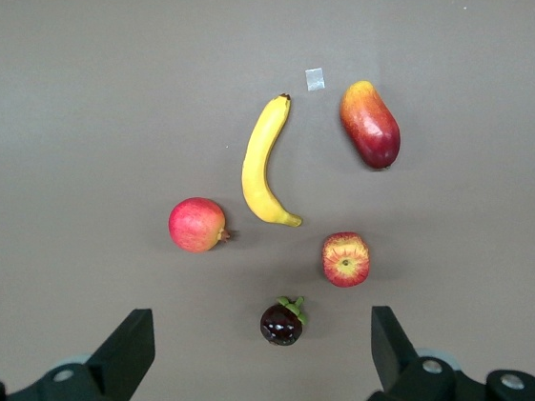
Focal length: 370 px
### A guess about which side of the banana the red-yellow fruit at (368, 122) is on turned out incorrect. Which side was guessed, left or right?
Left

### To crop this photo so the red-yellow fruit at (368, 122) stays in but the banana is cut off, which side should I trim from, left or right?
Left

